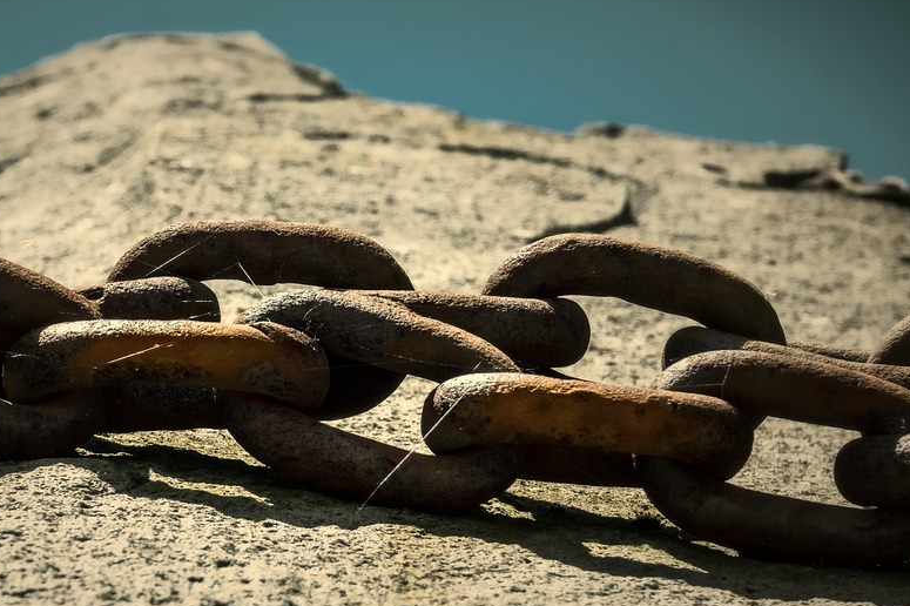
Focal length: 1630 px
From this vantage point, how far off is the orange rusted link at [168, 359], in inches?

Around 19.2 inches.

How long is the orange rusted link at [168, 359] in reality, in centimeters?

Around 9.5 centimeters.

